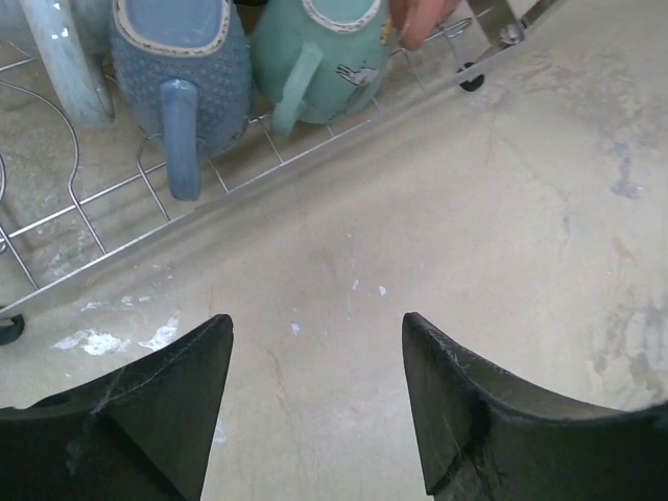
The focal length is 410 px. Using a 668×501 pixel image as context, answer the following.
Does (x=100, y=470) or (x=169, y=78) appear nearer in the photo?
(x=100, y=470)

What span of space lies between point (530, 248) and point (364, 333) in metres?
0.167

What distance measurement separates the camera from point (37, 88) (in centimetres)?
25.7

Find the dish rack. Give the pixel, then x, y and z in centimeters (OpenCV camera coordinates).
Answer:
(210, 204), at (-8.7, -3.4, 27.3)

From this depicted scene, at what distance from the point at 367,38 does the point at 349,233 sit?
0.136m

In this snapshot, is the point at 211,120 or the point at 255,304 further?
the point at 255,304

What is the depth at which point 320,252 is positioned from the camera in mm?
299

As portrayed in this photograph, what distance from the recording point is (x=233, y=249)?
11.09 inches

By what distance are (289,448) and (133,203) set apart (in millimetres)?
197

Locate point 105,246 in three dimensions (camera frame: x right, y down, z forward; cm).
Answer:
(-15.1, -0.5, 26.0)

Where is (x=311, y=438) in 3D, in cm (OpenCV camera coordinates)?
(-1.9, 13.0, 28.4)

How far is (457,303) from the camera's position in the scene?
325 mm

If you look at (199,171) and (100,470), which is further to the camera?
(199,171)

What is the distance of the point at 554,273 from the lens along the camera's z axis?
0.354m

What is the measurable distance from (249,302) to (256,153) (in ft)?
0.347

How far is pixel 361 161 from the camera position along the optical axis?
0.314 meters

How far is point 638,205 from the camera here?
38.8cm

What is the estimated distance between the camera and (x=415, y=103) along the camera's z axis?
0.327m
